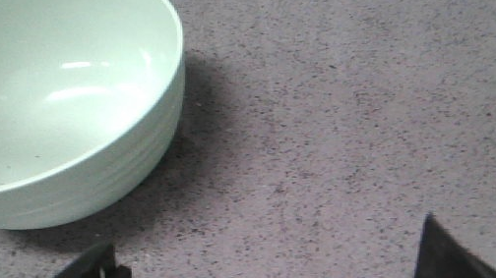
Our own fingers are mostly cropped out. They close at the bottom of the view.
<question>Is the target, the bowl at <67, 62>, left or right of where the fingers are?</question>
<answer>Looks like left.</answer>
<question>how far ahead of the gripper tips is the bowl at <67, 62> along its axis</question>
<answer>Something like 11.2 inches.</answer>
